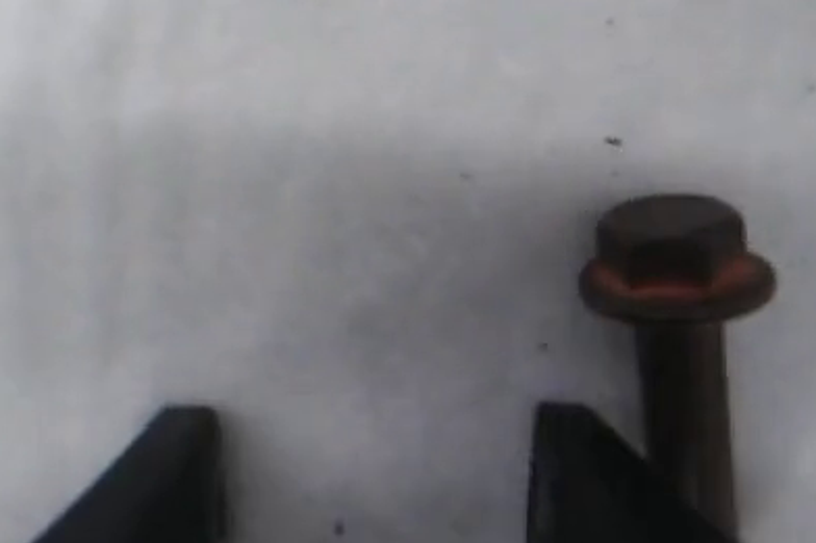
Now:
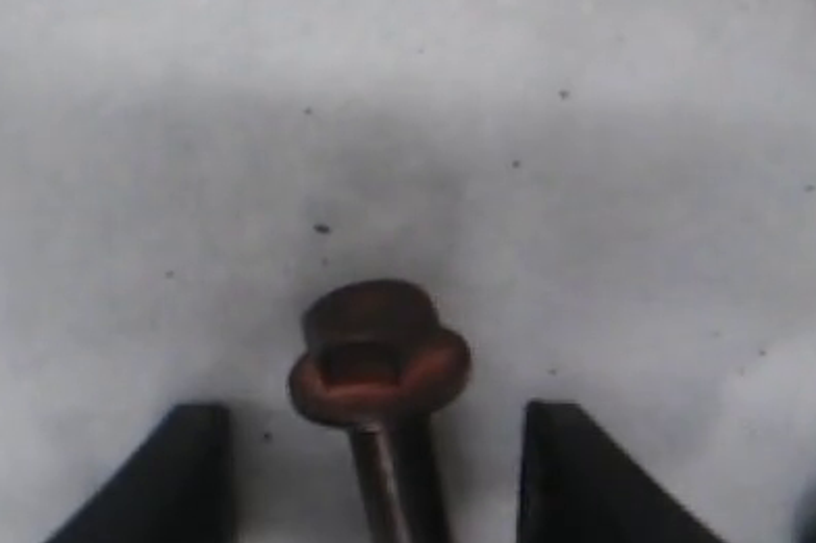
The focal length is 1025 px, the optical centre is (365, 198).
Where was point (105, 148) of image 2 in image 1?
[415, 44]
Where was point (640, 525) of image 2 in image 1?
on the gripper
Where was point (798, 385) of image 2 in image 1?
out of view
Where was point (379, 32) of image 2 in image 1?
out of view
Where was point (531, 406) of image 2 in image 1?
on the gripper
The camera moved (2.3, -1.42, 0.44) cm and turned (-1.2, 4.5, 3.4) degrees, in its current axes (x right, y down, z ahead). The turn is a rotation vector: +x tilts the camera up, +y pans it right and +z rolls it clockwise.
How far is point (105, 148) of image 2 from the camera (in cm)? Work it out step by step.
Same point in image 1: (415, 44)
Lens distortion: small
Corrected for the turn = (415, 44) rotated by (1.2, -4.5, -3.4) degrees = (325, 22)
Shift in x = 325 - 105 = 220 px
Pixels from centre = 325 - 365 = -40 px
Depth = (focal length * move right - pixels from centre * move ahead) / shift = (1025 * 2.3 - (-40) * 0.44) / 220 = (2357.5 - (-17.6)) / 220 = 2375.1 / 220 = 10.8 cm
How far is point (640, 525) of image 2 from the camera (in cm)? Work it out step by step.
Same point in image 1: it moves with the camera, so can't triangulate
Depth ≈ 8.8 cm
